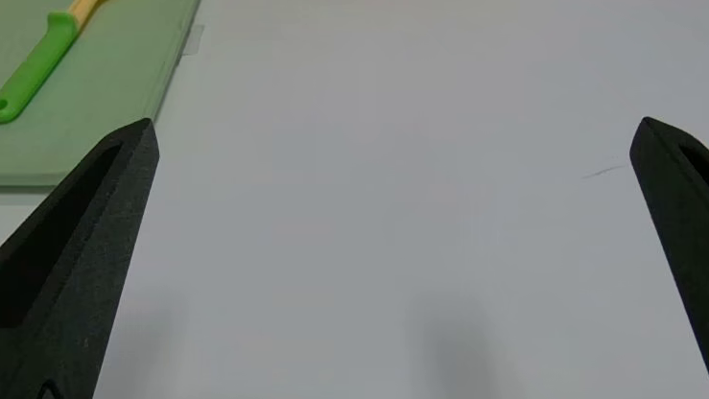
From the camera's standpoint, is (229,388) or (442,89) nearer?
(229,388)

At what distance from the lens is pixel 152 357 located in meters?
0.21

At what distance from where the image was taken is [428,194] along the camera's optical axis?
259 mm

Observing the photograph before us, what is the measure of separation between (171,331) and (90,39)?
0.20 metres

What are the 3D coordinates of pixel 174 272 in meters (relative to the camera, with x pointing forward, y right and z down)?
(0.230, -0.067, 0.027)

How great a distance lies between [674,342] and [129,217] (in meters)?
0.19

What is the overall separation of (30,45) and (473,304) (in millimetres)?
273

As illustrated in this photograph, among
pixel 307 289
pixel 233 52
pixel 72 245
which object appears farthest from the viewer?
pixel 233 52

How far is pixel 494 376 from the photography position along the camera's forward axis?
204mm

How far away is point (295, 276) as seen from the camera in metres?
0.23

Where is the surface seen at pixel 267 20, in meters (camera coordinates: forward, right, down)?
(0.355, -0.051, -0.104)

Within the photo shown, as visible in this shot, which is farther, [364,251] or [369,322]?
[364,251]

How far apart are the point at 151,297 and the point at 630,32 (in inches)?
11.52

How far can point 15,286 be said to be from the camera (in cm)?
8.2

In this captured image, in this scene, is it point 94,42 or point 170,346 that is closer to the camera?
point 170,346

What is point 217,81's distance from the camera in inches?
12.34

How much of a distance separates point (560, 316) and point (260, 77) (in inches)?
7.31

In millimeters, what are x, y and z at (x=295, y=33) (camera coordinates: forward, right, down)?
(347, -33, -94)

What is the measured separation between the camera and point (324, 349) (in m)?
0.21

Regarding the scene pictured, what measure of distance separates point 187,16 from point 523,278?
0.23 metres

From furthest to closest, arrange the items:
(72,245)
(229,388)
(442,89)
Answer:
1. (442,89)
2. (229,388)
3. (72,245)

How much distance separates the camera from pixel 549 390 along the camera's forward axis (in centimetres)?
20.1

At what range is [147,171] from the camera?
4.50 inches
